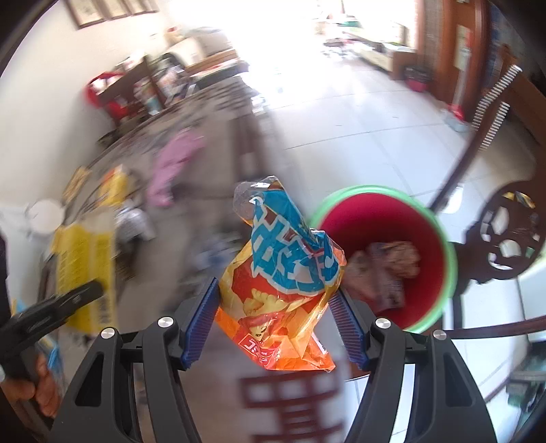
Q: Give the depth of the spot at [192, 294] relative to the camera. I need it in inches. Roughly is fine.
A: Somewhere near 9 inches.
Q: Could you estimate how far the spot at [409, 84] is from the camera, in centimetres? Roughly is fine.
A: Looks like 143 centimetres.
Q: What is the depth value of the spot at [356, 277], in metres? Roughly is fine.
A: Around 0.42 metres.
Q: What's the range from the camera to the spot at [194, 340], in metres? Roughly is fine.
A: Roughly 0.07 metres.
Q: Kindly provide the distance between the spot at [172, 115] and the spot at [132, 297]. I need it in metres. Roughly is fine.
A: I'd say 0.50 metres.
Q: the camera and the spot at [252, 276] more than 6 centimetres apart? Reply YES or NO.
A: YES
